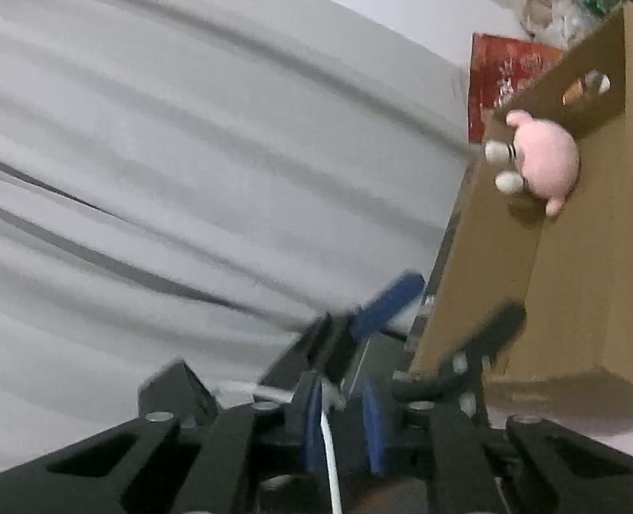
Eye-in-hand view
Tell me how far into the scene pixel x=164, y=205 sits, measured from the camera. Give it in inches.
55.1

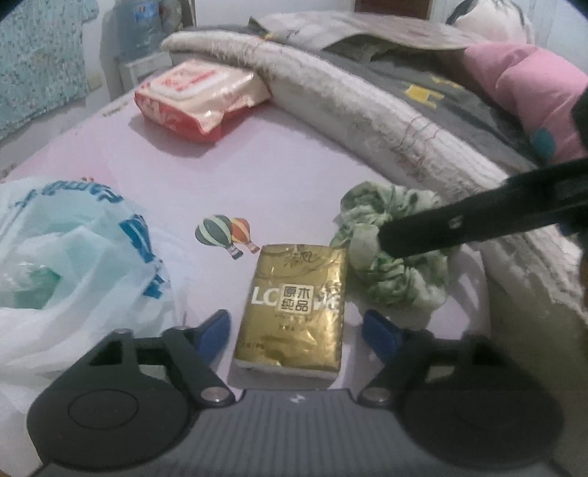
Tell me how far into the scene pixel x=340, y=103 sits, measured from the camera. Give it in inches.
10.4

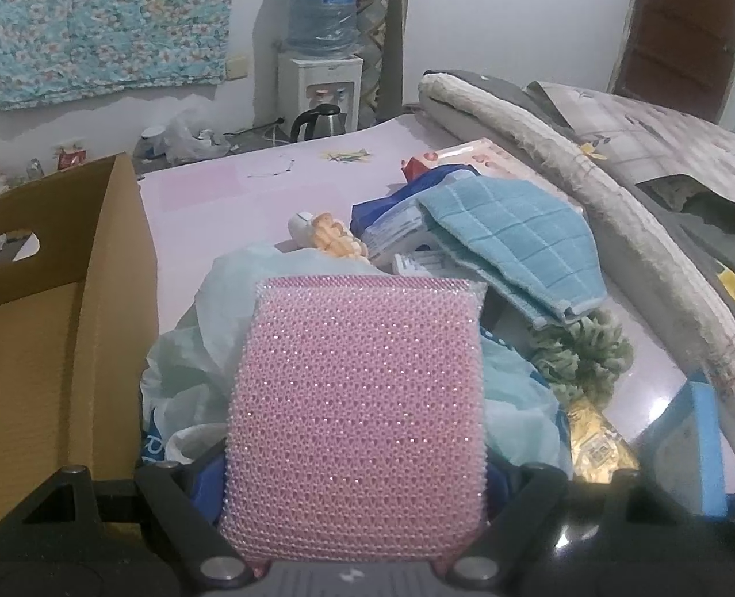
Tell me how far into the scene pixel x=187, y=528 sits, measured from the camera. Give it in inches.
2.6

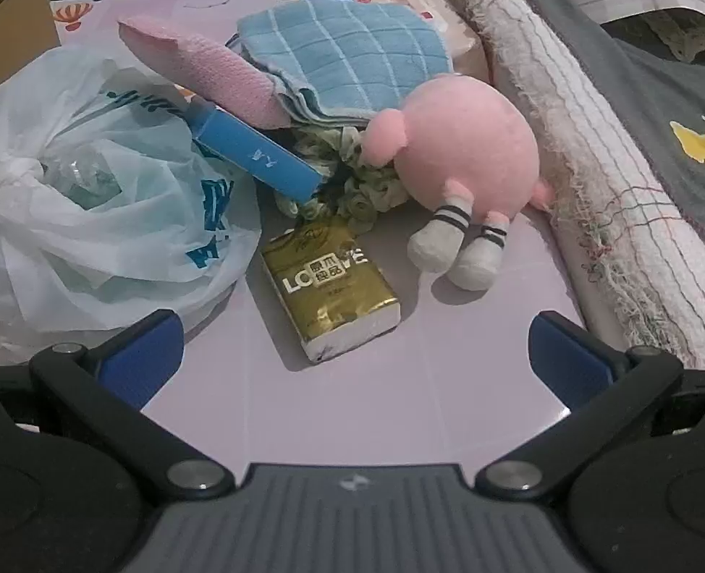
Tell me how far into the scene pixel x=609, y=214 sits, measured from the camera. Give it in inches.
10.7

